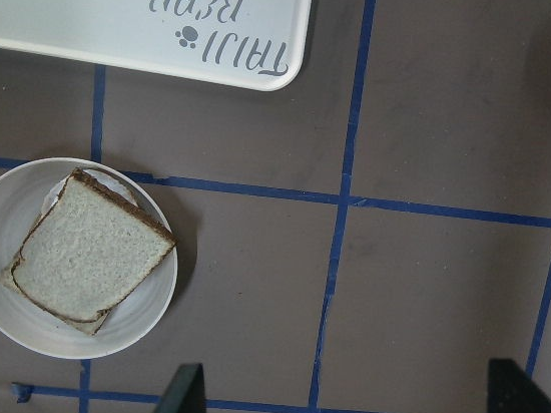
Please report the distance between the fingertips and the bread @ (x=96, y=244). A rough figure will do. Answer: ~334 mm
For alignment with the plate @ (x=16, y=195), is a left correction of the hand required? Answer: Yes
How much more must the gripper move forward for its fingers to be level with the plate @ (x=16, y=195)? A rough figure will do. Answer: ~286 mm
